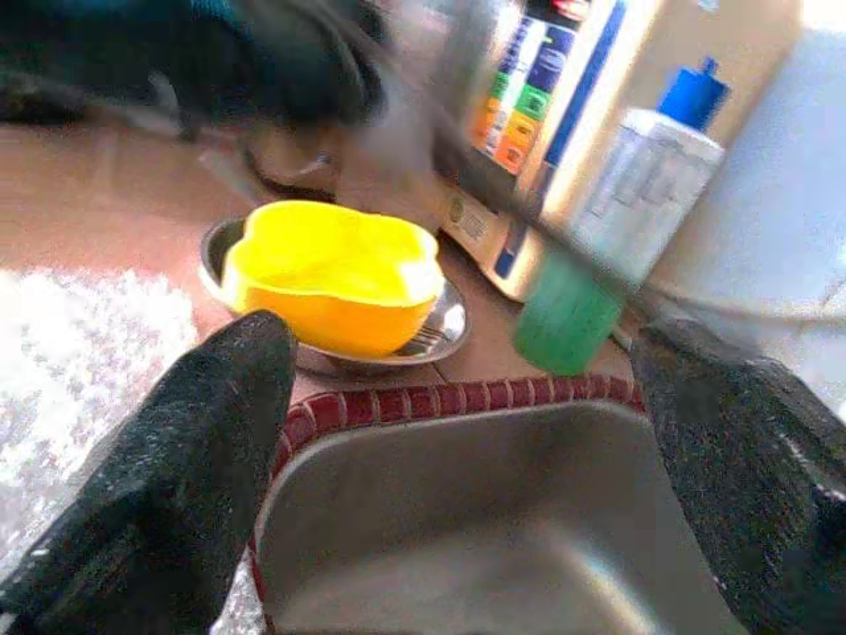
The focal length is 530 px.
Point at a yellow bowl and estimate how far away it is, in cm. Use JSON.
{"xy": [353, 278], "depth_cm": 32.6}
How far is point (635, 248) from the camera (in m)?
0.322
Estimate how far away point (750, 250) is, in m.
0.427
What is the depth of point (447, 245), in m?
0.478
